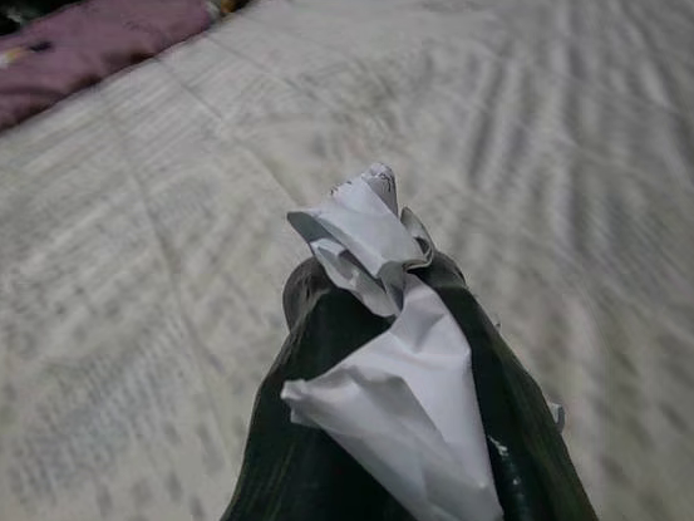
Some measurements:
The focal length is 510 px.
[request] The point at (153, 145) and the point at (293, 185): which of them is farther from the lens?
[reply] The more distant is the point at (153, 145).
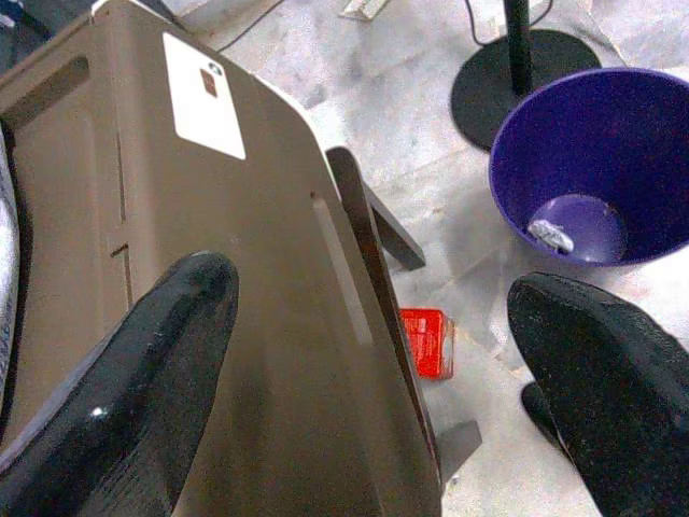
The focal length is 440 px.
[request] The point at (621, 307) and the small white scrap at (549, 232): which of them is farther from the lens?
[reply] The more distant is the small white scrap at (549, 232).
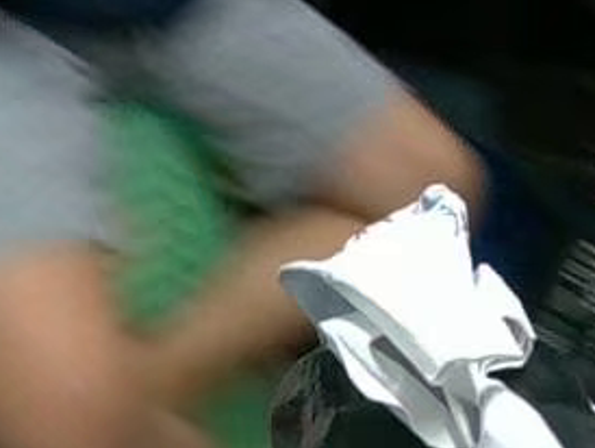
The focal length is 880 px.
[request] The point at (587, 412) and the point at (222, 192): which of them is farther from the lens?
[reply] The more distant is the point at (222, 192).
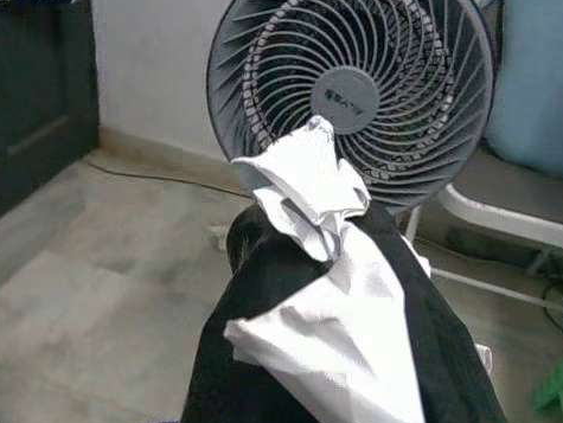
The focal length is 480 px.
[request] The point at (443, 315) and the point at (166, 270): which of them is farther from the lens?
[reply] The more distant is the point at (166, 270).
